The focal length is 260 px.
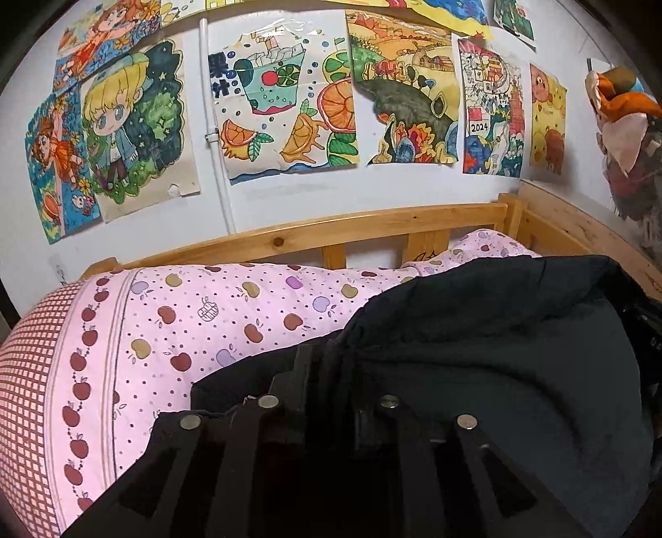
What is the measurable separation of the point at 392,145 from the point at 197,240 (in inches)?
17.77

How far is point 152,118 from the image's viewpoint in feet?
1.04

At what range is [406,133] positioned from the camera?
0.45m

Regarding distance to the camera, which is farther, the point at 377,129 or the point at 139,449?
the point at 377,129

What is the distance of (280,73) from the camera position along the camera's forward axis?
0.34 m

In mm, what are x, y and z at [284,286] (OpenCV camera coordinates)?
(-49, -3, 285)

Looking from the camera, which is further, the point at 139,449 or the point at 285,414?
the point at 139,449

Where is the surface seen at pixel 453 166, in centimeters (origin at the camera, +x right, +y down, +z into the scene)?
(29.6, -28.9, 50.9)

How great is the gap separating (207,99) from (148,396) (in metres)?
0.47

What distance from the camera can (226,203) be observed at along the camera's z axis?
45.8 centimetres

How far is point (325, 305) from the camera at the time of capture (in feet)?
0.91

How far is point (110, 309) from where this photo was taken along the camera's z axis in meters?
0.18

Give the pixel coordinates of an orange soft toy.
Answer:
[629,106]

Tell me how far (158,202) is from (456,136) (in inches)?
26.25

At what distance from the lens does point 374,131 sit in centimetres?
44.0

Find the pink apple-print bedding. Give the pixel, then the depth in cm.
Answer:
(207, 315), 22.5 cm

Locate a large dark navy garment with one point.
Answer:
(497,352)

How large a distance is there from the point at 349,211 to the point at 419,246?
0.17 metres

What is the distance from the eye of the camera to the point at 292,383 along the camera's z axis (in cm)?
8.9

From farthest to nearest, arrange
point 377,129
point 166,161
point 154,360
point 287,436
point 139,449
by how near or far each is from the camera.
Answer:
1. point 377,129
2. point 166,161
3. point 154,360
4. point 139,449
5. point 287,436
